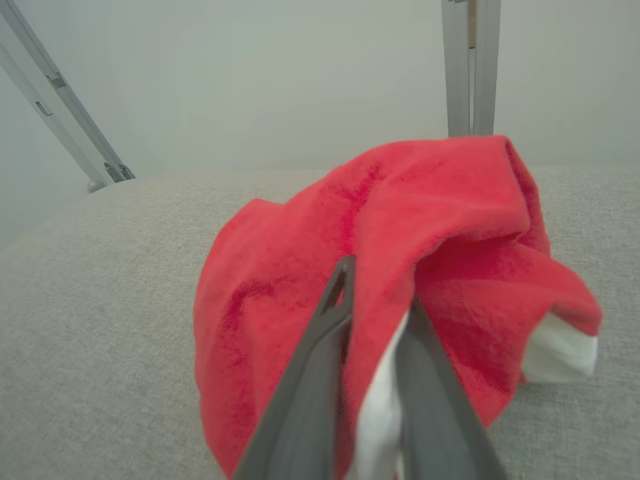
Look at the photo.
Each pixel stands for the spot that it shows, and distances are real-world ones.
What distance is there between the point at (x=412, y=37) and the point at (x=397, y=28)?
3 cm
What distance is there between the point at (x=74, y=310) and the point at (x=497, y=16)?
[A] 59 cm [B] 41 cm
A
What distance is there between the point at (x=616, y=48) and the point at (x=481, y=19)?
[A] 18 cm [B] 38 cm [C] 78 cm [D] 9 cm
A
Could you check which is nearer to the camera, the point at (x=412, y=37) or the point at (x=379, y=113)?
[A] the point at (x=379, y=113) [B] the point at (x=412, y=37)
B
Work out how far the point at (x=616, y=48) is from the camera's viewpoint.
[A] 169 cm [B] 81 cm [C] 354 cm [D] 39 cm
D
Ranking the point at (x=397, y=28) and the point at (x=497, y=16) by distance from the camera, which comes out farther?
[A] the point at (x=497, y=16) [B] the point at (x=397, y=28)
B
